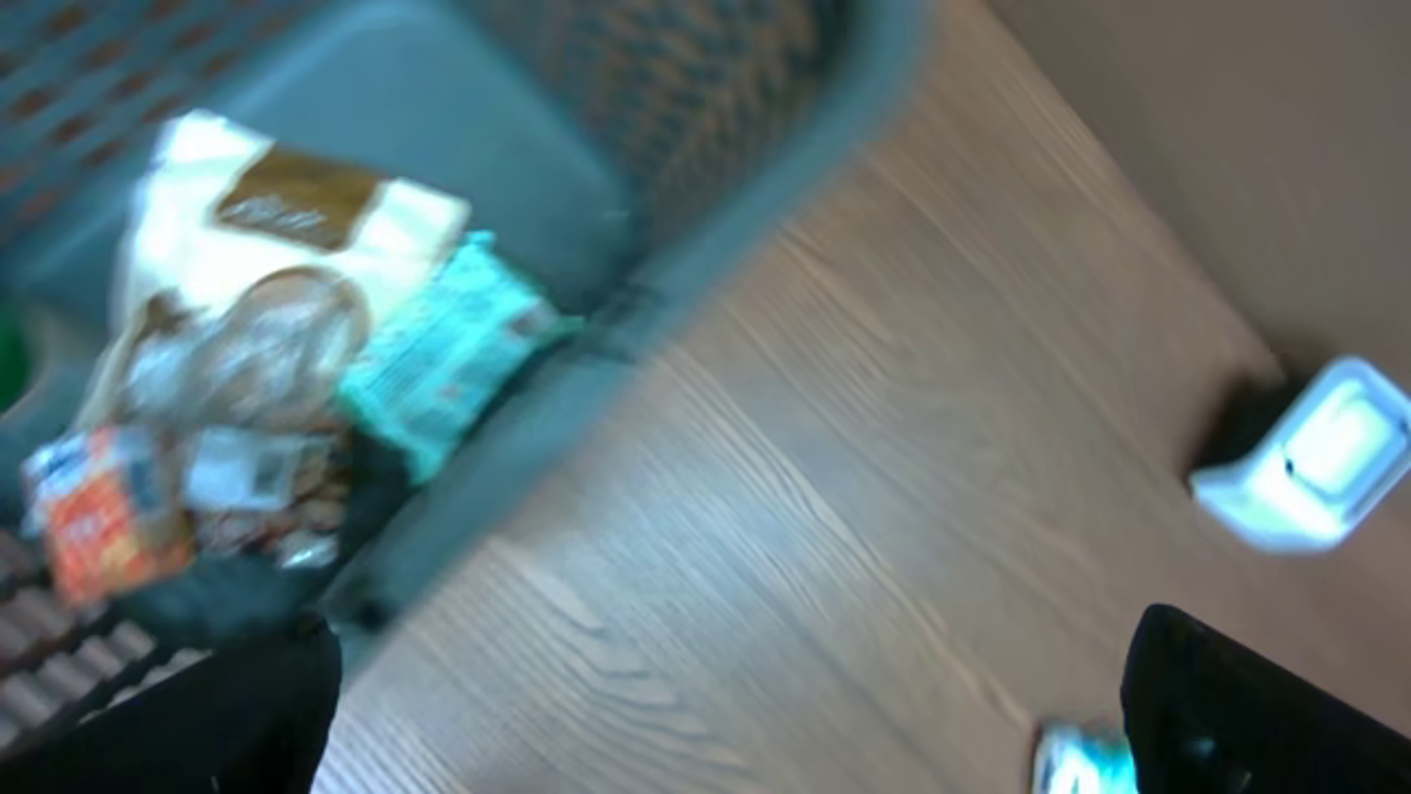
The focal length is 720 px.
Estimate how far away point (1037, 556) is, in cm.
53.0
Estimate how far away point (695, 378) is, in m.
0.481
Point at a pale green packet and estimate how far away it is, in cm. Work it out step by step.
Location: (457, 338)
Endpoints: (372, 436), (523, 281)
Size in pixels = √((523 - 372)² + (436 - 281)²) = 216 px
Physical size ≈ 11.7 cm
Depth = focal length · physical size / size in pixels = 720 · 11.7 / 216 = 39.0 cm
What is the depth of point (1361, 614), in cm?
59.9
